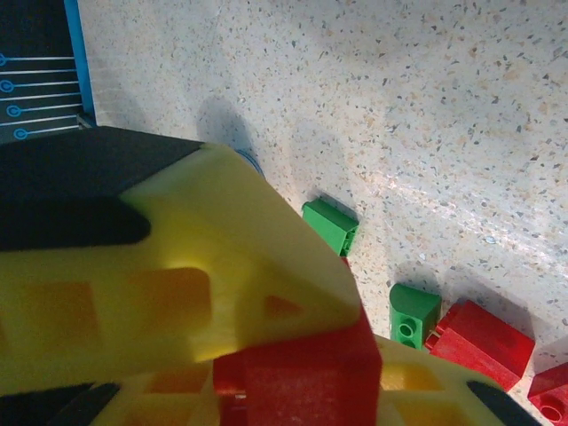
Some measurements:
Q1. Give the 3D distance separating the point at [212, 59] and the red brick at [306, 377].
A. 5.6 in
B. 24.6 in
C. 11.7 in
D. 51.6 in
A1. C

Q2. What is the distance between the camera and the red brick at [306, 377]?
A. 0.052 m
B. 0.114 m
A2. A

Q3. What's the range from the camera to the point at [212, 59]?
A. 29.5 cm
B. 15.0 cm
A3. A

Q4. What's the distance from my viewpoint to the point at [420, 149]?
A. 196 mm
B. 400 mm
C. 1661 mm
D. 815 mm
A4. A

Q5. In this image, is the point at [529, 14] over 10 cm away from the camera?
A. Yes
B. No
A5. A

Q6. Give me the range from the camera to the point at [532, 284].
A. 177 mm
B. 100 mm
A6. A

